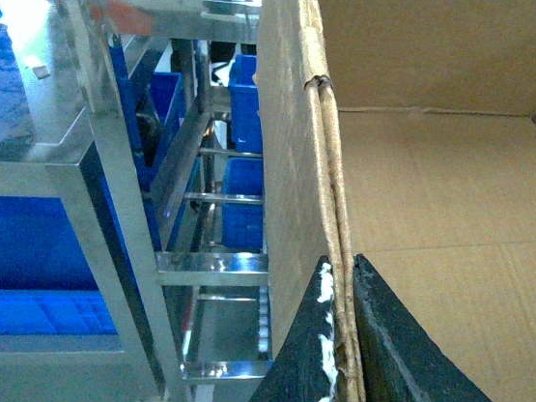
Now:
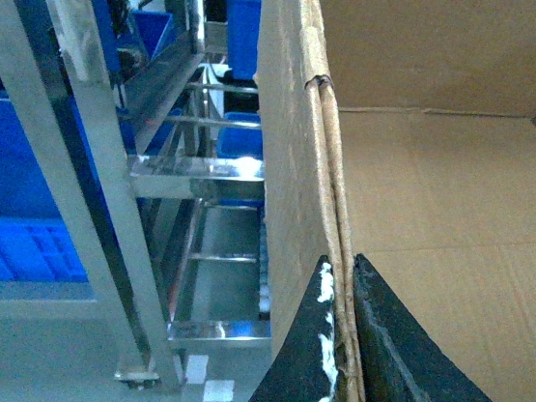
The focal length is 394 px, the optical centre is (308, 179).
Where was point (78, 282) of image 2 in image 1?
[109, 334]
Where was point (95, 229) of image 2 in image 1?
[127, 304]
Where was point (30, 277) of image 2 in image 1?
[69, 331]
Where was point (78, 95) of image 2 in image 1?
[122, 224]
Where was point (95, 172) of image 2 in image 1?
[128, 263]
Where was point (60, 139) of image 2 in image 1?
[106, 250]
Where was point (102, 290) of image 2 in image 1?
[130, 344]
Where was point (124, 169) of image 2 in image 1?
[153, 267]
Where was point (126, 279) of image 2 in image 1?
[149, 333]
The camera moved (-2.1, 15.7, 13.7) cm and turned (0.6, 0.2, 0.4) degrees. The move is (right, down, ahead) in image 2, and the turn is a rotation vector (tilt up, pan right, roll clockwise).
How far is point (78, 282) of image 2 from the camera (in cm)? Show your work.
Same point in image 1: (109, 334)
Lens distortion: small
Corrected for the turn = (109, 334) rotated by (-0.6, -0.2, -0.4) degrees = (108, 340)
Shift in y = 340 − 282 = 58 px
Pixels from centre = 340 − 179 = 161 px
Depth = (focal length × move down − pixels from centre × move ahead) ÷ shift = (394 × 15.7 − 161 × 13.7) ÷ 58 = (6185.8 − 2205.7) ÷ 58 = 3980.1 ÷ 58 = 68.6 cm
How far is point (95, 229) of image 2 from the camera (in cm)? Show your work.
Same point in image 1: (127, 304)
Lens distortion: small
Corrected for the turn = (127, 304) rotated by (-0.6, -0.2, -0.4) degrees = (126, 310)
Shift in y = 310 − 229 = 81 px
Pixels from centre = 310 − 179 = 131 px
Depth = (focal length × move down − pixels from centre × move ahead) ÷ shift = (394 × 15.7 − 131 × 13.7) ÷ 81 = (6185.8 − 1794.7) ÷ 81 = 4391.1 ÷ 81 = 54.2 cm
